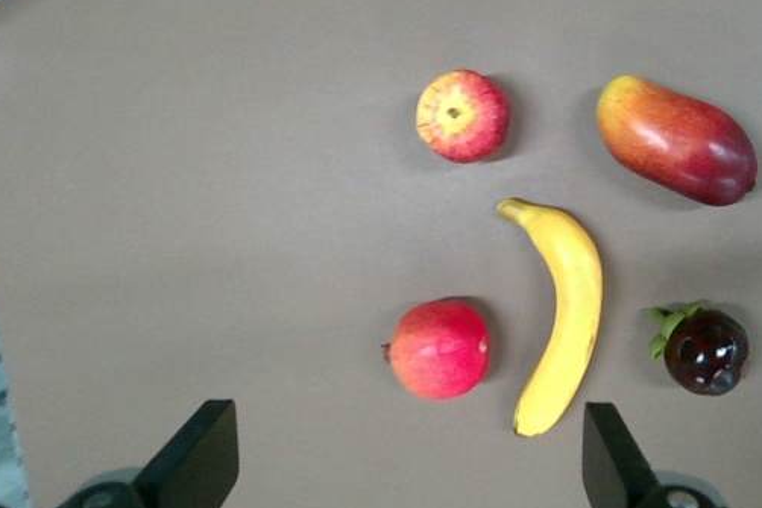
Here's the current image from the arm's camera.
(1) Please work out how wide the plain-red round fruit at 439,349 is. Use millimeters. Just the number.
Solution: 80
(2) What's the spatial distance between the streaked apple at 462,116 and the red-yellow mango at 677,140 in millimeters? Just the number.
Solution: 149
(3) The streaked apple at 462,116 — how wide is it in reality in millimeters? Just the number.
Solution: 68
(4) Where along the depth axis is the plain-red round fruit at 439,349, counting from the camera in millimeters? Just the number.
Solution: 440
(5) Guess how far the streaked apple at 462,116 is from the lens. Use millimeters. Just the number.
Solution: 427
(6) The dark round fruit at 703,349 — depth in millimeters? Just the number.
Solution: 405
